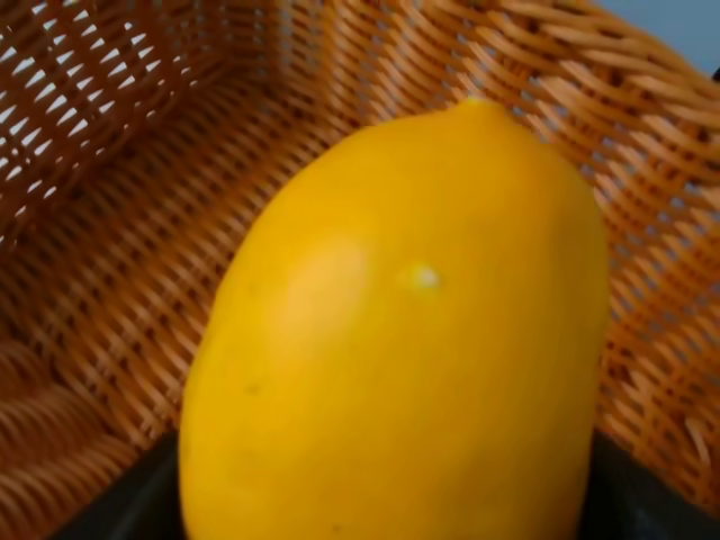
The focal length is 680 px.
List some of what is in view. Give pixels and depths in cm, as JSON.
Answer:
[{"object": "lemon", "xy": [394, 349], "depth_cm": 7.6}]

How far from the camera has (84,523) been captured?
0.285 feet

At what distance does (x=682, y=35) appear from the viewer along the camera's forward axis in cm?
28.2

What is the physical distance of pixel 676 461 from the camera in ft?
0.702

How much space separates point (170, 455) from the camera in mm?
105

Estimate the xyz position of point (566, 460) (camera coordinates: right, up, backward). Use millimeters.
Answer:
(25, -23, -83)

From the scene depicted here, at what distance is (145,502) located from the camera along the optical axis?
3.75 inches

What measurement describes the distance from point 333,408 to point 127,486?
37 millimetres

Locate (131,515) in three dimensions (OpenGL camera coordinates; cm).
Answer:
(-3.0, -3.2, -9.1)

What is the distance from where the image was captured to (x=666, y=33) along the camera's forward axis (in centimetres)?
28.3

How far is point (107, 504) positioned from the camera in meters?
0.091

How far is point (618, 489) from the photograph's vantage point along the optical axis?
9.9 cm
